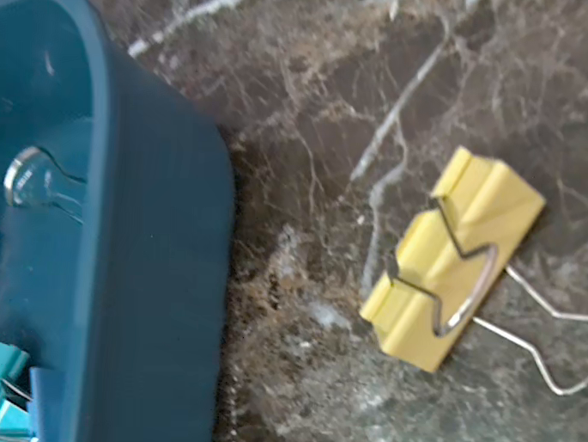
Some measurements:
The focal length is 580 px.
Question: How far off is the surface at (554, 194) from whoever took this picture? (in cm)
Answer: I'd say 14.8cm.

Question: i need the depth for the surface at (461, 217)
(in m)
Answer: The surface at (461, 217) sits about 0.138m away.

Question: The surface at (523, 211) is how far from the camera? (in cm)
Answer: Roughly 14.1cm from the viewpoint.

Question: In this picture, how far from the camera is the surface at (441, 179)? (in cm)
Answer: Roughly 15.8cm.

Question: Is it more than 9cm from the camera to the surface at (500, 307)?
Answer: Yep.

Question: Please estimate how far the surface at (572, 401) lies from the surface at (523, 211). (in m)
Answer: Straight line: 0.045m.

